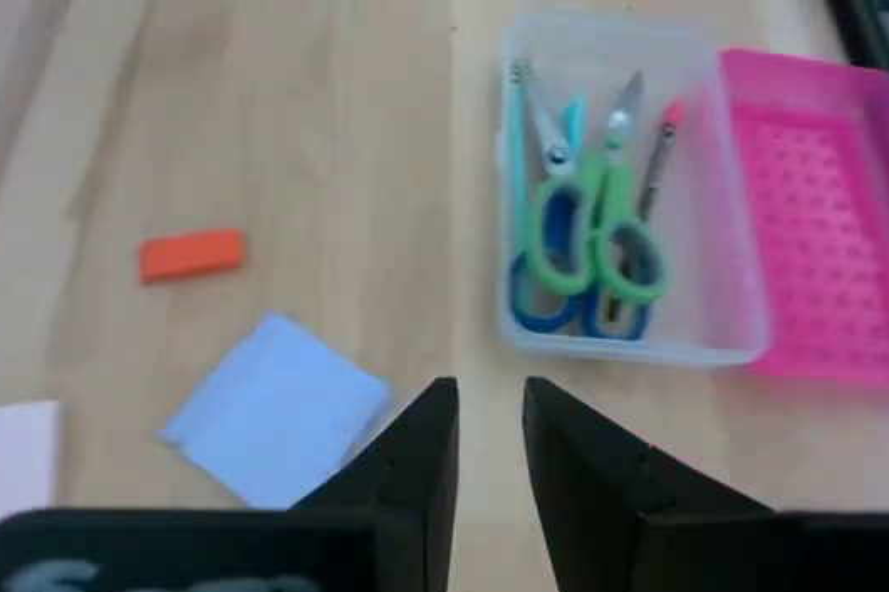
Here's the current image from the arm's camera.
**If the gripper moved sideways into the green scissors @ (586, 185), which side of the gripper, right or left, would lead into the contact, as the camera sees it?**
right

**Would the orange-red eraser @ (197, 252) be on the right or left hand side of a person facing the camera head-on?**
right

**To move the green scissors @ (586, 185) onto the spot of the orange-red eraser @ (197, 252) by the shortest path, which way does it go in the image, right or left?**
left

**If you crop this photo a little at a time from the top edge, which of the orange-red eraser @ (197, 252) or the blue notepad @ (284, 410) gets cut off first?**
the orange-red eraser

